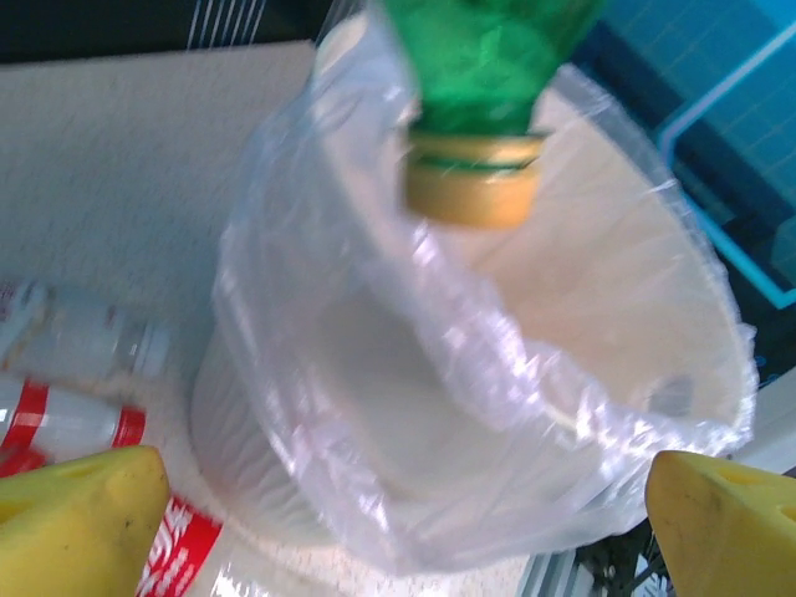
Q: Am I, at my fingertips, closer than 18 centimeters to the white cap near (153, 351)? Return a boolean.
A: False
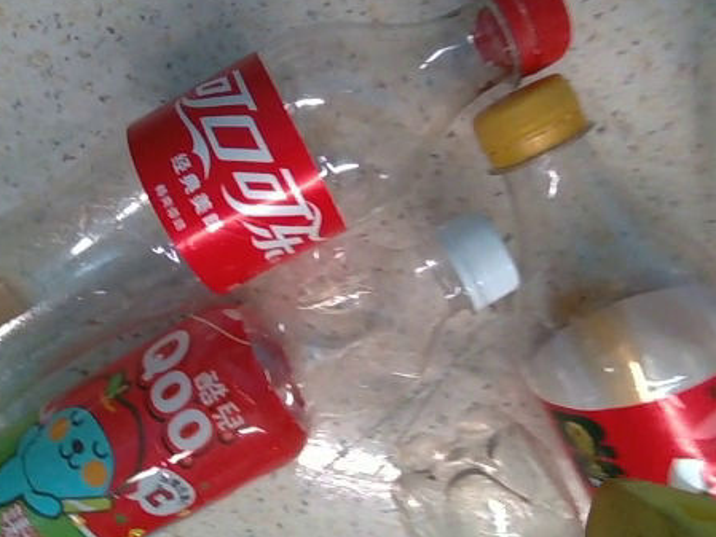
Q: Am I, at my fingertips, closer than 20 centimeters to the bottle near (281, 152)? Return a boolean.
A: True
